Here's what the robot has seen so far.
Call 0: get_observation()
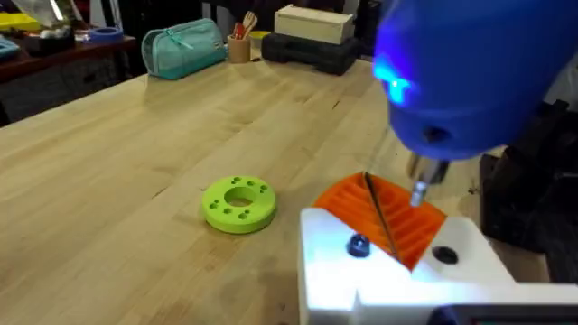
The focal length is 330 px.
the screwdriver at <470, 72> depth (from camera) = 7.4 cm
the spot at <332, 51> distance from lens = 80.8 cm
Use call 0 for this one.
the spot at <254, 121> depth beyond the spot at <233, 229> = 23.0 cm
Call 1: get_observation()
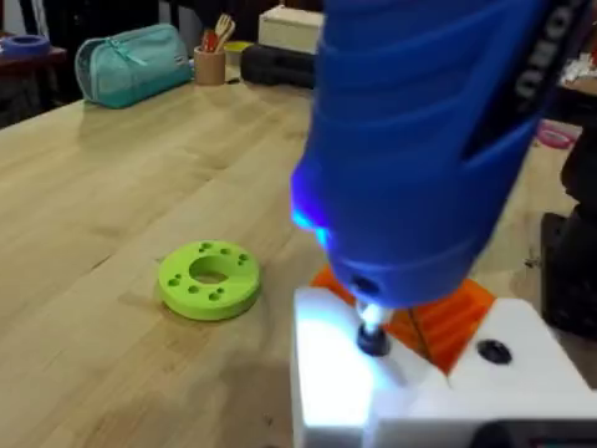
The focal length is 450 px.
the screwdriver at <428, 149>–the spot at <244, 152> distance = 53.9 cm
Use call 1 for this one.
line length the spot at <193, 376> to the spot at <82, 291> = 13.2 cm
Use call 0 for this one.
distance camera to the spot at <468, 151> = 8.9 cm
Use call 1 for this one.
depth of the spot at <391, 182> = 11.1 cm
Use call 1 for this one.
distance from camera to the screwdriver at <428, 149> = 10.6 cm
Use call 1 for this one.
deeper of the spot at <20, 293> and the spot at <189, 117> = the spot at <189, 117>
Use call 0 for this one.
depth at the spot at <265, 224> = 38.0 cm
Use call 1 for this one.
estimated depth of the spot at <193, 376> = 32.3 cm
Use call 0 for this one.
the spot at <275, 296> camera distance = 31.2 cm
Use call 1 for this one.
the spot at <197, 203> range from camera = 51.0 cm
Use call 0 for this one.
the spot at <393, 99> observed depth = 9.1 cm
